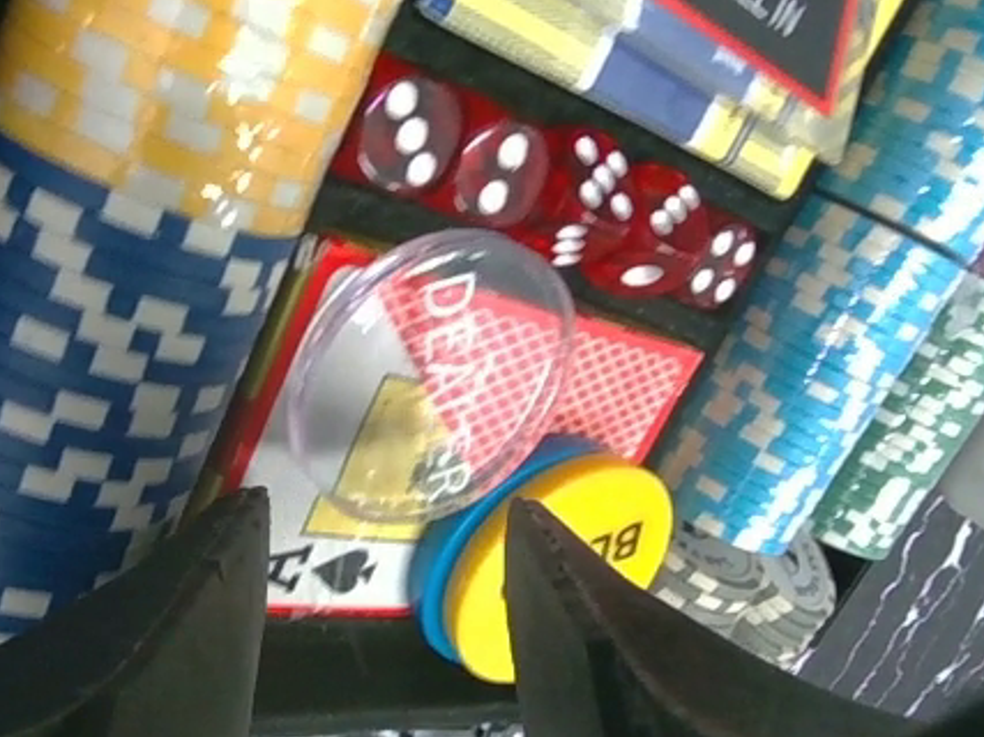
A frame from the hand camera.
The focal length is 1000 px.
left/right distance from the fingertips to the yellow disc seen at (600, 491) 1.5 in to the right
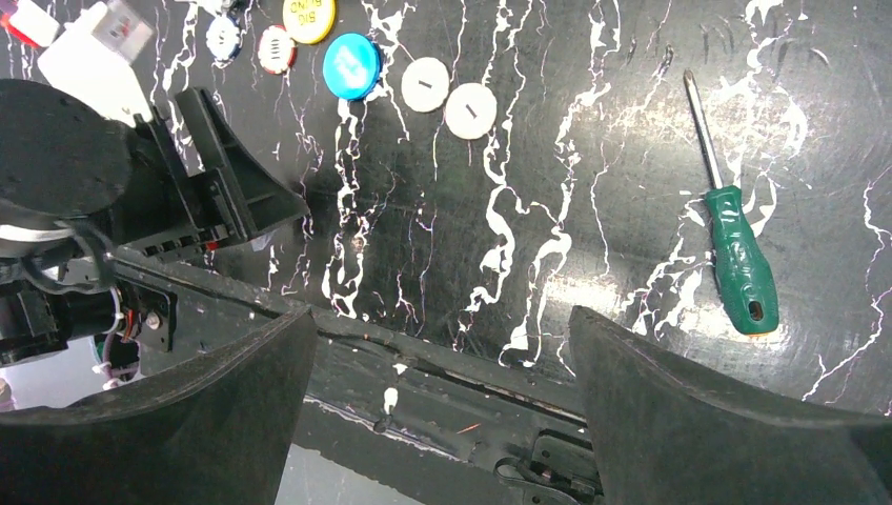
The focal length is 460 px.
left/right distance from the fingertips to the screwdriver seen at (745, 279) 6.7 in to the right
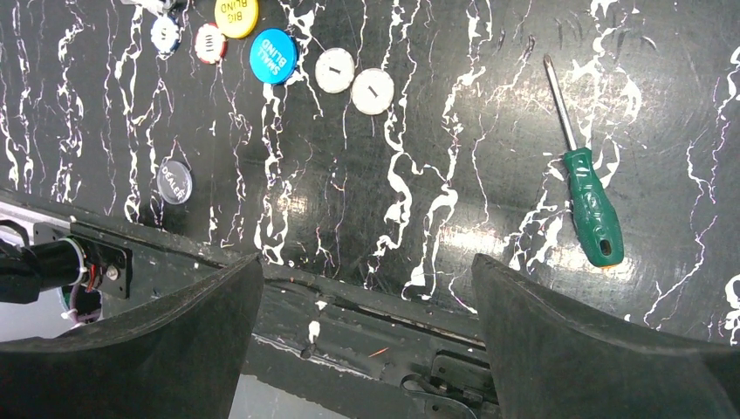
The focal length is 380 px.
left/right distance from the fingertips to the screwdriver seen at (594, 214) 6.3 in to the right
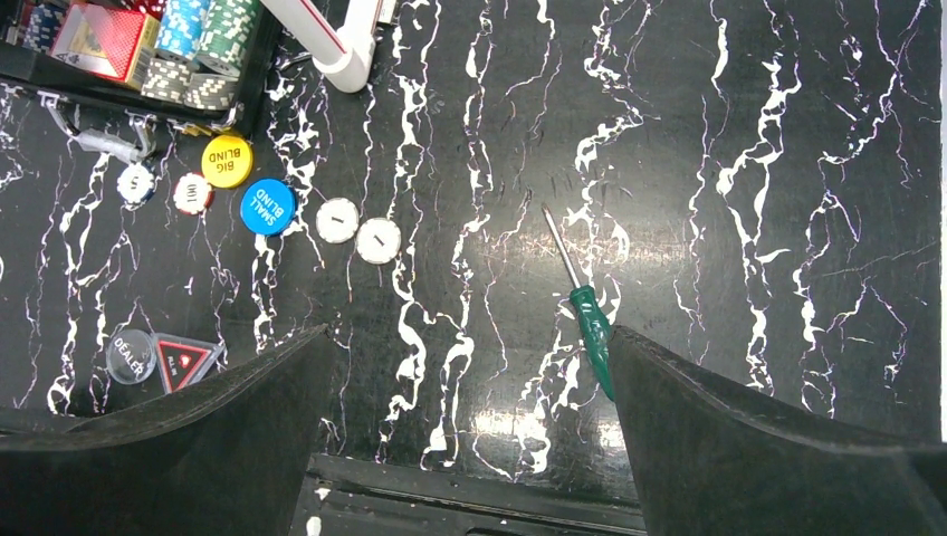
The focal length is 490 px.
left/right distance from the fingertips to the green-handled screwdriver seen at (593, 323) 3.6 in to the right
